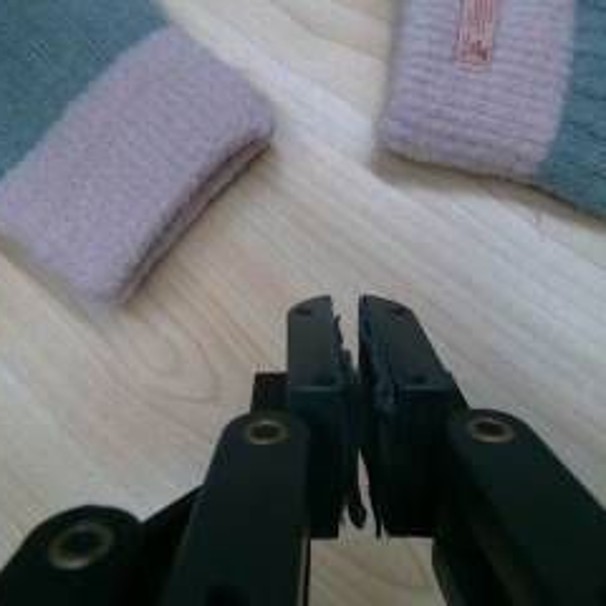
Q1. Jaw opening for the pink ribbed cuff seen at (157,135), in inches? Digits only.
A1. 2.0

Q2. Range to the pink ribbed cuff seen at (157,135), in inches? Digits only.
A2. 6.3

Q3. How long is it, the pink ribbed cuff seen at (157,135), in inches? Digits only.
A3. 3.1

